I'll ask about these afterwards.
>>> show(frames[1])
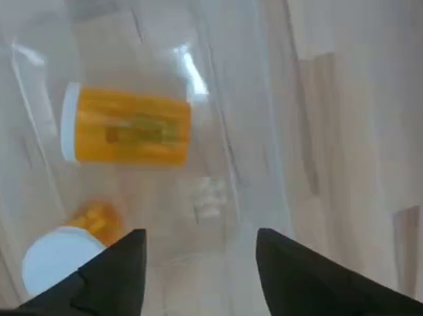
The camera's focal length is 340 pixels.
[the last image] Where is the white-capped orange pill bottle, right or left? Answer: Left.
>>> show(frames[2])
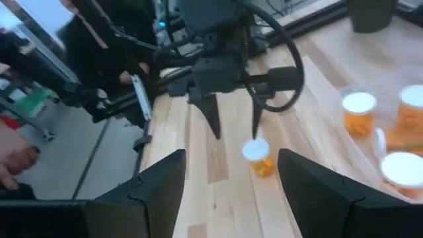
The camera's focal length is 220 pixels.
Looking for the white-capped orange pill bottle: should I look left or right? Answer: Right.
